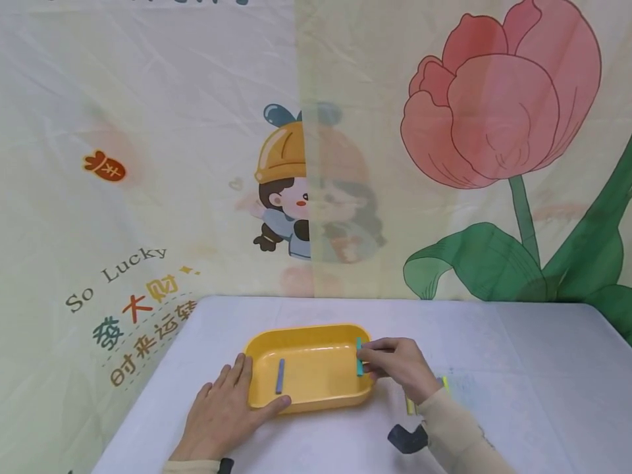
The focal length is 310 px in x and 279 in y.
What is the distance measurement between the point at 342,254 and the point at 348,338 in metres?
0.196

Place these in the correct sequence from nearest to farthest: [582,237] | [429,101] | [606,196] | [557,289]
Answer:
[429,101], [606,196], [582,237], [557,289]

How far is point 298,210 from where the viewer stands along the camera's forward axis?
63.5 centimetres

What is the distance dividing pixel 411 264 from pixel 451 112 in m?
0.362

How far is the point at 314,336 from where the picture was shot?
2.017ft

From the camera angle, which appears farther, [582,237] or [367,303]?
[367,303]

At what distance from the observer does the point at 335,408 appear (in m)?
0.540

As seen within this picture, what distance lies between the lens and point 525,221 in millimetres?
563

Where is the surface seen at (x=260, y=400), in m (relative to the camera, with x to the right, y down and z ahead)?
(-0.098, 0.328, 0.578)

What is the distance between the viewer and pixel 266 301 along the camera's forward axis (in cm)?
81.3

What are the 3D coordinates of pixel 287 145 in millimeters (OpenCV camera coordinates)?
(-49, -178, 552)

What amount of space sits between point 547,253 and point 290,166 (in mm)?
574

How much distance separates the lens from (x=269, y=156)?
575 millimetres

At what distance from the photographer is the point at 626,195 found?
521mm

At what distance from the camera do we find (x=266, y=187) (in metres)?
0.621

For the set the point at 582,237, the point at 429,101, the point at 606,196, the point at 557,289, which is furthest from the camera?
the point at 557,289

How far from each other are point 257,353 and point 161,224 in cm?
34.8

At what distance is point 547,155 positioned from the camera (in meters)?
0.473

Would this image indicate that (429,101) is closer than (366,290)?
Yes

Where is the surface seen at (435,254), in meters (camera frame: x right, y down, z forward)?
(0.260, 0.042, 0.654)

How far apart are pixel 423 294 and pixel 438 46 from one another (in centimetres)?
57.4

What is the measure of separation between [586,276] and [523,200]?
32.9 centimetres

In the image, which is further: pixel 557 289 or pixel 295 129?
pixel 557 289
